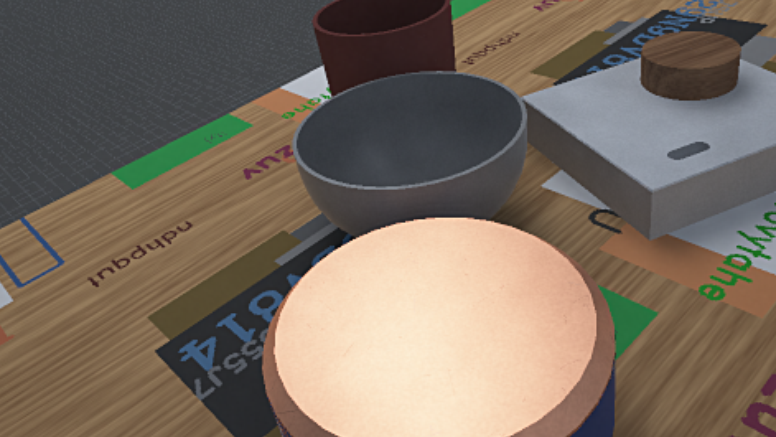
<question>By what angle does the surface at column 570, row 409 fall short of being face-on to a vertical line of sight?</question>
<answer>45 deg</answer>
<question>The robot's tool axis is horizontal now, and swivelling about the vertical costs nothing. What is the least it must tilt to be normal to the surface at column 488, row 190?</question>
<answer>7 deg</answer>
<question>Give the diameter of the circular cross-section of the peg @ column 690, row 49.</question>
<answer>3 cm</answer>
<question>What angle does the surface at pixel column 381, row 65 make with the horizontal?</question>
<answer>88 deg</answer>
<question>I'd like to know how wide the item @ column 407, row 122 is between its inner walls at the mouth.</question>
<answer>8 cm</answer>
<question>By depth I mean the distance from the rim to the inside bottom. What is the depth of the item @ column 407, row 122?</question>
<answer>4 cm</answer>
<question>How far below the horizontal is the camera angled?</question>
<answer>36 deg</answer>
